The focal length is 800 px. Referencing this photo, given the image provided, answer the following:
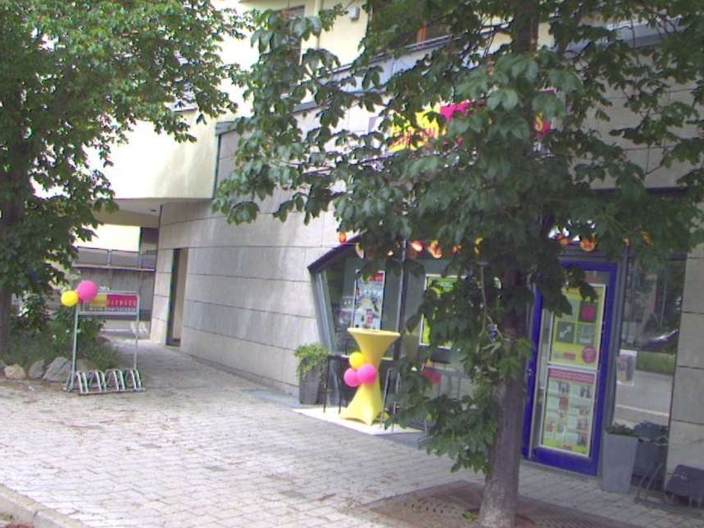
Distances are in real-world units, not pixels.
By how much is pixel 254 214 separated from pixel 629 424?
4.63 m

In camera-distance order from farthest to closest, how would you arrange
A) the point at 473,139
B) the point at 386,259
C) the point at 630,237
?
1. the point at 386,259
2. the point at 630,237
3. the point at 473,139

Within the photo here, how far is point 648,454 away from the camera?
7955 mm

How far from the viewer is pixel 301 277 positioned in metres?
12.1

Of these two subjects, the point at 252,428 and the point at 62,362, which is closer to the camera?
the point at 252,428

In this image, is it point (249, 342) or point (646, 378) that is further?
point (249, 342)

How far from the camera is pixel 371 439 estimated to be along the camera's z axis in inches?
358

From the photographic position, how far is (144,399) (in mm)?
10384

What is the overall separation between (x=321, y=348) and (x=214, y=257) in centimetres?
442

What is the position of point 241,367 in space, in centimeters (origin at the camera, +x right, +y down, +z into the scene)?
(-184, 167, 1347)

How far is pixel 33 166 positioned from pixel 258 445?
5423 mm

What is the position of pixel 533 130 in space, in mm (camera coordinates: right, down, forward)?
(915, -636, 4053)

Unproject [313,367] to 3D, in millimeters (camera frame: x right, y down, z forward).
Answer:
(-518, 1374, 11005)

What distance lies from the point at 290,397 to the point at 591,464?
16.0ft

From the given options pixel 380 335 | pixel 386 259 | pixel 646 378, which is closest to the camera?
pixel 386 259

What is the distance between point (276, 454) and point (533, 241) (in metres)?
3.76

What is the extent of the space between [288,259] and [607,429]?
19.4ft

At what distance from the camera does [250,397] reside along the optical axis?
11.3m

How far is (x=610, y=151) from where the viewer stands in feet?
16.7

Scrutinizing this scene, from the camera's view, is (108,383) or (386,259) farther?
(108,383)

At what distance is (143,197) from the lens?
1666 cm

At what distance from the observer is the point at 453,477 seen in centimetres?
757

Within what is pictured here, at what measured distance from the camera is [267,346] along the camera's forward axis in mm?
12773
